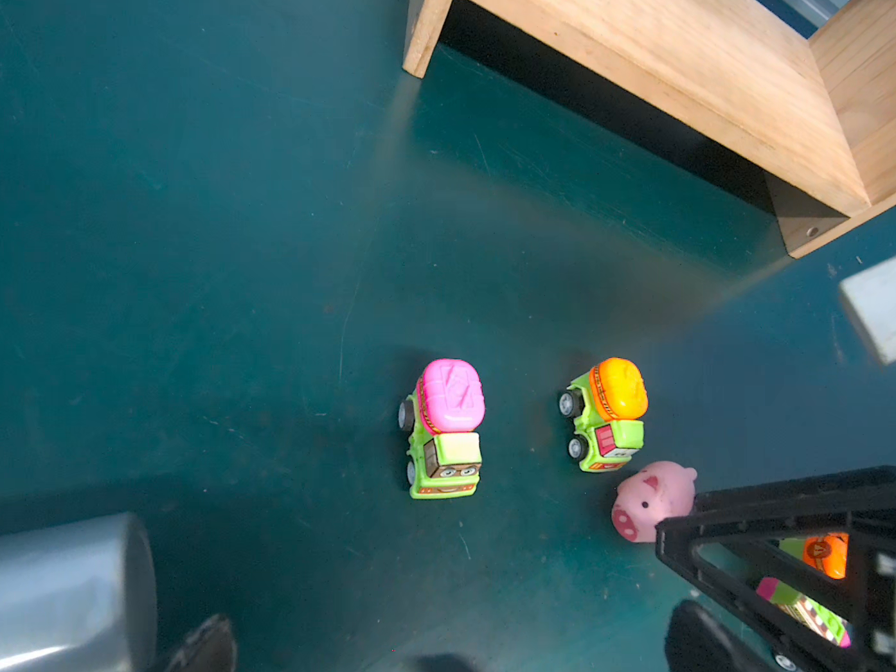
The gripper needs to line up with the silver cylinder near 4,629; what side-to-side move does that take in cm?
9.8 cm left
